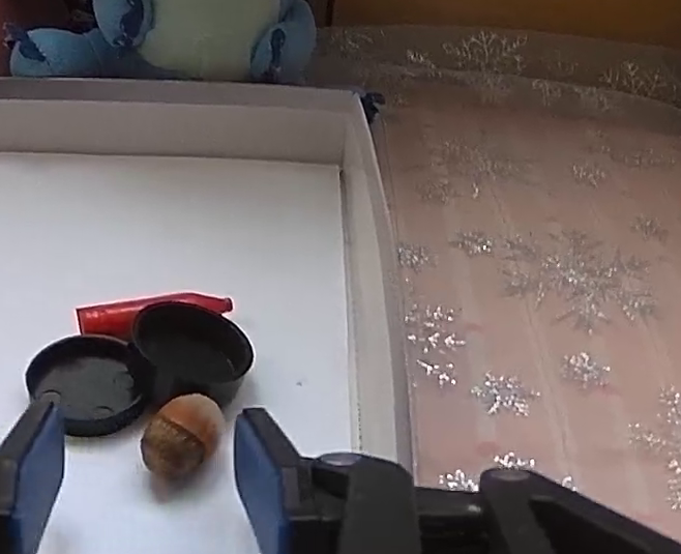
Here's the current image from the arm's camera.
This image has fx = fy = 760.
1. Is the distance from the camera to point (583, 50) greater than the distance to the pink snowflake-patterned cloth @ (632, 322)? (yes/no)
yes
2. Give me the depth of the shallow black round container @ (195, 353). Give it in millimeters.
208 millimeters
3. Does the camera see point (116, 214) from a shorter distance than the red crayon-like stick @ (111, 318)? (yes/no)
no
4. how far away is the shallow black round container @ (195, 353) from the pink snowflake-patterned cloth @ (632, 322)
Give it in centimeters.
15.1 centimeters
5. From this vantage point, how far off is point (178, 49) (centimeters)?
30.2 centimeters
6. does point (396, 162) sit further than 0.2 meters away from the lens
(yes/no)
yes
